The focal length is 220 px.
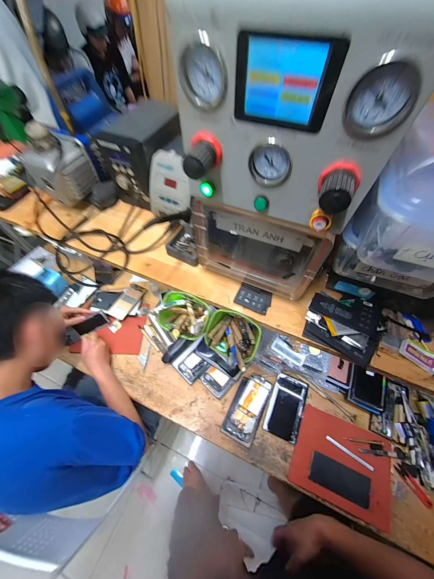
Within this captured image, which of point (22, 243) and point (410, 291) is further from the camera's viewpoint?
point (22, 243)

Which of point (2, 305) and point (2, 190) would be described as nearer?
point (2, 305)

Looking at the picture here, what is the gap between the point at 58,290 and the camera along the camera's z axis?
2.777 ft

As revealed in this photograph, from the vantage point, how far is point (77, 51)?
4.866ft

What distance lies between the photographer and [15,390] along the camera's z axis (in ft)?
1.606

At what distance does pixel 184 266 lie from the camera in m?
0.459

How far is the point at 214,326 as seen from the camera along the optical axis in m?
0.459

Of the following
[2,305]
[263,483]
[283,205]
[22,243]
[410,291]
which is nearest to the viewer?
[283,205]

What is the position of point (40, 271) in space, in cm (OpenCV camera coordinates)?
(-63.0, -6.4, 77.6)

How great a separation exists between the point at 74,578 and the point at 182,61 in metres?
1.604

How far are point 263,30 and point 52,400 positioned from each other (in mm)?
648

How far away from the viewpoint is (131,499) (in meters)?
1.016

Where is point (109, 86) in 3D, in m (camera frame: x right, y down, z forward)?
(-0.843, -1.591, 1.719)

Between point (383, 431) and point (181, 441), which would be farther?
point (181, 441)

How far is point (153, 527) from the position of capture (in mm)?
969

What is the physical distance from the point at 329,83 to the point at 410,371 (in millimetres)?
409

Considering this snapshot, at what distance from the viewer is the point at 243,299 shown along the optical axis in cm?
41.3

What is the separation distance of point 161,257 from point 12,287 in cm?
35.0

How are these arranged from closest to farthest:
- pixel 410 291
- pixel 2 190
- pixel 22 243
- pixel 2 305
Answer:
1. pixel 410 291
2. pixel 2 305
3. pixel 2 190
4. pixel 22 243

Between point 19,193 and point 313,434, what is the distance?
1018mm

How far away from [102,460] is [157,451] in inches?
30.18

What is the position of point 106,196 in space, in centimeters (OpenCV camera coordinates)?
(-27.6, -23.1, 54.2)

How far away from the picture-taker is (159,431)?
115.4cm
